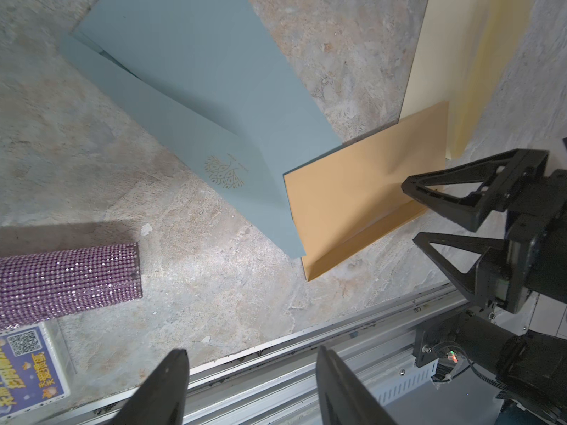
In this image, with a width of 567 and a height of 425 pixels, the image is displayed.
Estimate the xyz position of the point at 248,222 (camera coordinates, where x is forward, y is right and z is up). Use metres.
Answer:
(0.202, -0.032, -0.009)

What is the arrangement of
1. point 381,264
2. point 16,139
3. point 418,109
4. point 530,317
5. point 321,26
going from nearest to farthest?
point 16,139 → point 321,26 → point 418,109 → point 381,264 → point 530,317

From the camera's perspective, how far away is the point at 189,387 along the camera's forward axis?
0.675 ft

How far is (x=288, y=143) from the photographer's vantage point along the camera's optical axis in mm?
206

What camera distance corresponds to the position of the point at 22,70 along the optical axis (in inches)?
4.45

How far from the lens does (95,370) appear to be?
0.160 meters

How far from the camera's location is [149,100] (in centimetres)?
14.7

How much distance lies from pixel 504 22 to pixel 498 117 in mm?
100

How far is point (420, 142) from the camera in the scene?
0.289m

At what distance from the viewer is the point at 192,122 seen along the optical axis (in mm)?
163

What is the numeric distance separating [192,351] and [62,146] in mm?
177

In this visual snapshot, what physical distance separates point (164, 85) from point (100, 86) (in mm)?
37

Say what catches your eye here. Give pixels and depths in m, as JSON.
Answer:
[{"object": "blue-grey envelope", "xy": [218, 110], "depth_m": 0.171}, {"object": "glittery purple roll", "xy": [33, 280], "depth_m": 0.112}]

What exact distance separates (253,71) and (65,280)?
17.7 cm

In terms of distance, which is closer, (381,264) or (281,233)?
(281,233)

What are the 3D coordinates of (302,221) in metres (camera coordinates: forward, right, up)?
(0.231, 0.016, -0.009)

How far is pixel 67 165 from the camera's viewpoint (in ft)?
0.427

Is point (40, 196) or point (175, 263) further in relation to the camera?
point (175, 263)
